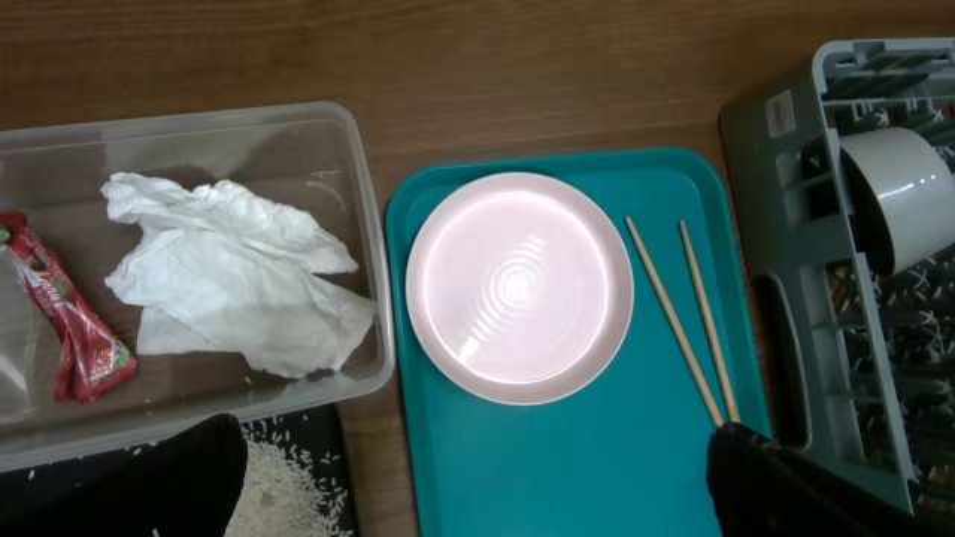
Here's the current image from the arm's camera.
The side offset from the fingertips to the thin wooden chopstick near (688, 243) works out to 19.1cm right.
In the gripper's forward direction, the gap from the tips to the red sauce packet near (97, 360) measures 20.0cm.
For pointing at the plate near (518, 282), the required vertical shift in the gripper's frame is down.
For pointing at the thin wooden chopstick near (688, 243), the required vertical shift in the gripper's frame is down.
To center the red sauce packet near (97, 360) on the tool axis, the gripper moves 26.4cm left and 13.1cm down.
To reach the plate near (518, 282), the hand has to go right.
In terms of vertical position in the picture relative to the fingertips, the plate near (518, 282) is further up.
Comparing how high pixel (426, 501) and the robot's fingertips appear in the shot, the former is lower.
